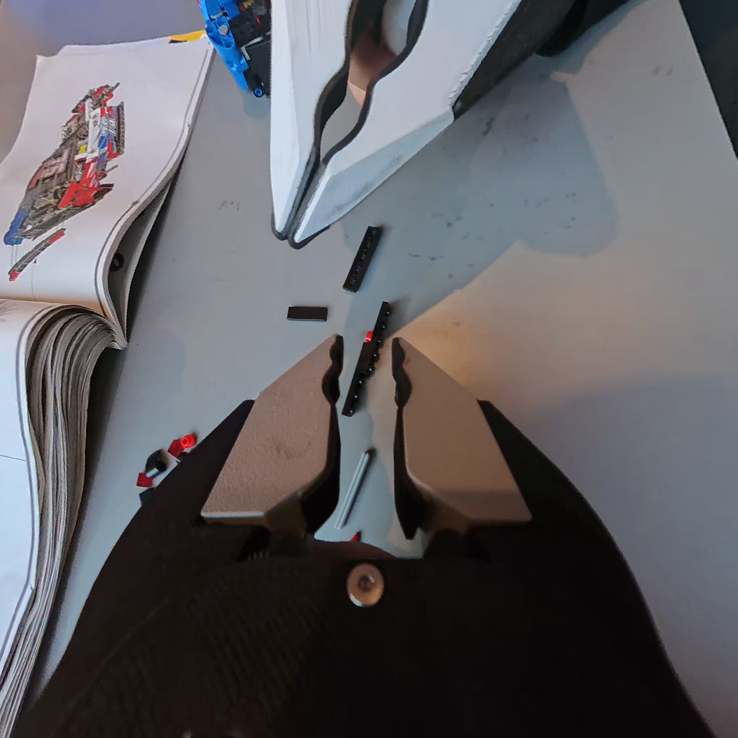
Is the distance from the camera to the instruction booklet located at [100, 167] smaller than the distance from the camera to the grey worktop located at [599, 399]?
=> nope
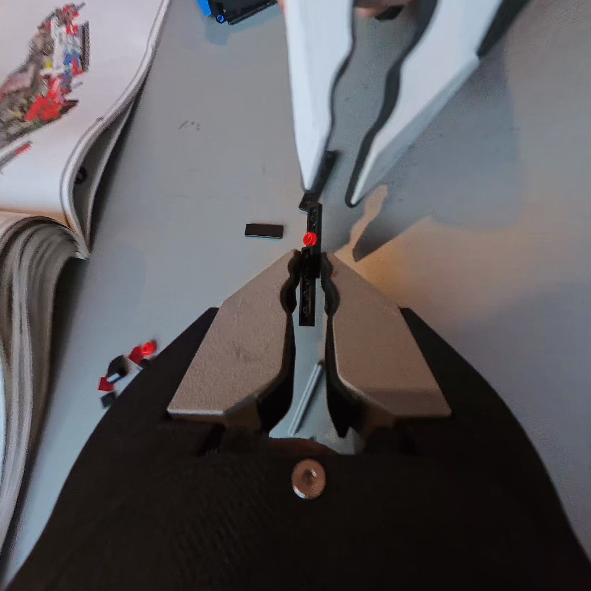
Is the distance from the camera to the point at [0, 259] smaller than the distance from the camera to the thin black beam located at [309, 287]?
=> nope
